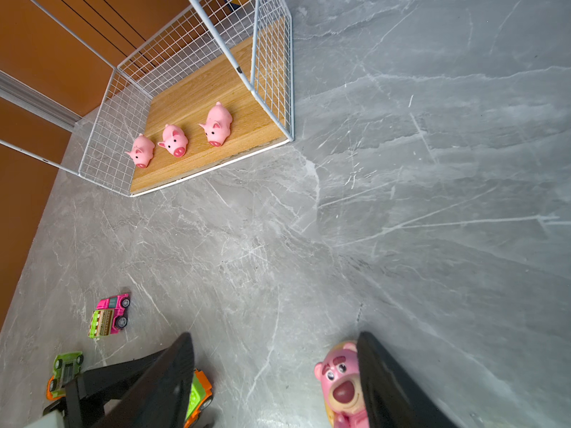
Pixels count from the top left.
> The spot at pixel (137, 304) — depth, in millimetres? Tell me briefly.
The distance from the camera to the spot at pixel (137, 304) is 316 millimetres.
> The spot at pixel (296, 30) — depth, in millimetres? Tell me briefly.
The distance from the camera to the spot at pixel (296, 30) is 322 millimetres.
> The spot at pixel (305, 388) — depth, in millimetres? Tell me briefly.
The distance from the camera to the spot at pixel (305, 388) is 194 millimetres.
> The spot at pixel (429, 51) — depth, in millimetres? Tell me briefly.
The distance from the camera to the spot at pixel (429, 51) is 225 millimetres.
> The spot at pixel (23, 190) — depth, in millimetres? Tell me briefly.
The distance from the camera to the spot at pixel (23, 190) is 575 millimetres.
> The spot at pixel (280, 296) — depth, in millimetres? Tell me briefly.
The distance from the camera to the spot at pixel (280, 296) is 225 millimetres.
